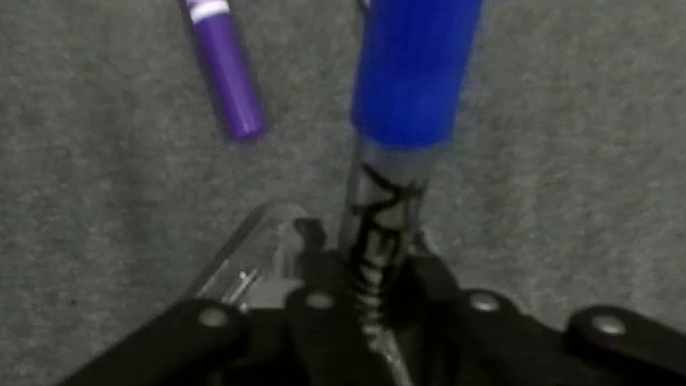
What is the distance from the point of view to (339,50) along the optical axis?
28.7cm

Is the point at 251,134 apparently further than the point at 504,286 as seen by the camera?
No

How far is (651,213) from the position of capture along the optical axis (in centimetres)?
31.3

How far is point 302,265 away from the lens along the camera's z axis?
5.86 inches

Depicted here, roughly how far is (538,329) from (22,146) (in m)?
0.195

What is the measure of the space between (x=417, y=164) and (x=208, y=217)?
0.150m

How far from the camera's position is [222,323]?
0.380ft

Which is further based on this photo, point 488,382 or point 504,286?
point 504,286

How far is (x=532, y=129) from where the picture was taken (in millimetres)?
305

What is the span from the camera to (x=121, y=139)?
0.261 meters

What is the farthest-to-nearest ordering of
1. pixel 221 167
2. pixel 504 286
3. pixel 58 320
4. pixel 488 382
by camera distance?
1. pixel 504 286
2. pixel 221 167
3. pixel 58 320
4. pixel 488 382

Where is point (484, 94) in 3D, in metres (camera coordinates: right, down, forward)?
(0.054, -0.038, 0.301)

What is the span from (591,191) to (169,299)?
0.169 meters

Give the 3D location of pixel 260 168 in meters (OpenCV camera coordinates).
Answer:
(-0.031, -0.009, 0.274)

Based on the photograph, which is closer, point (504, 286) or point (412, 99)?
point (412, 99)

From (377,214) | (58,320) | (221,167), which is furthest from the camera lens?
(221,167)

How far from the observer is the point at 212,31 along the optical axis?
26.3cm

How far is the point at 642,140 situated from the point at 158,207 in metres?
0.193

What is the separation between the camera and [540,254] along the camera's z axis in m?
0.299

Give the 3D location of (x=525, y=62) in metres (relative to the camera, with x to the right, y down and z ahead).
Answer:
(0.070, -0.052, 0.307)

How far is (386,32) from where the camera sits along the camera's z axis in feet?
0.379

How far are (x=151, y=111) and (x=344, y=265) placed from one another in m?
0.144

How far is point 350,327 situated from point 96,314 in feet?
0.528
